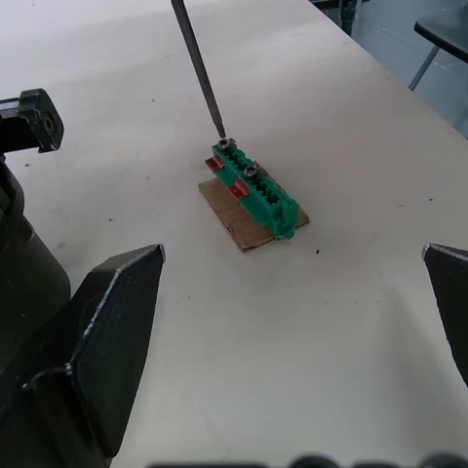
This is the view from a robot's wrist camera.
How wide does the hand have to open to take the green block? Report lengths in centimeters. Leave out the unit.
1.4

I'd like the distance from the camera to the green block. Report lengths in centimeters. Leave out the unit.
12.7

